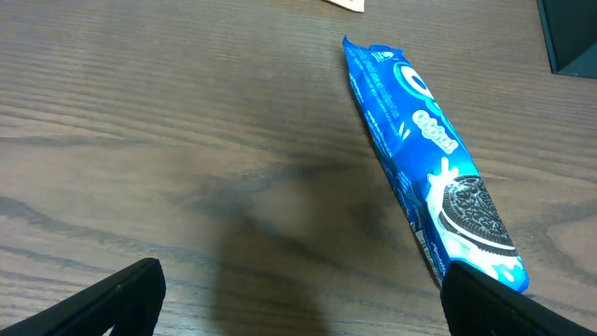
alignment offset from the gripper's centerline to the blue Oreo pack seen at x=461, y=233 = 8.3 centimeters right / 2.6 centimeters down
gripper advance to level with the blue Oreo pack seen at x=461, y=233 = 5.4 centimeters
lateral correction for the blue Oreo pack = 8.3 centimeters right
